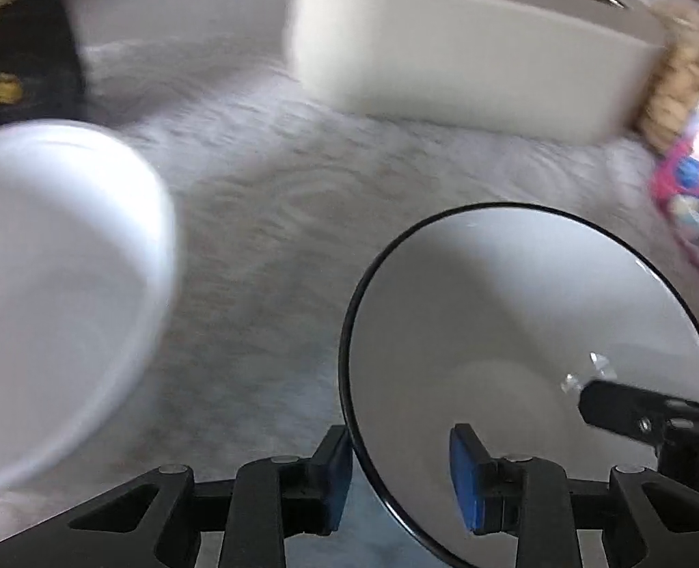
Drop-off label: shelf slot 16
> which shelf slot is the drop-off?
The drop-off is shelf slot 16.
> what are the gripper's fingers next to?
The rim of a white bowl.
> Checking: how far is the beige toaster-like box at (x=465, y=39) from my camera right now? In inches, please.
10.1
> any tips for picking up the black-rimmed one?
Grip its rim gently and keep it level, since it may chip or slip.
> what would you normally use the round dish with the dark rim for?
It's normally used for holding or serving food.
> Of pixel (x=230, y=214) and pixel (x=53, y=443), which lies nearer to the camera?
pixel (x=53, y=443)
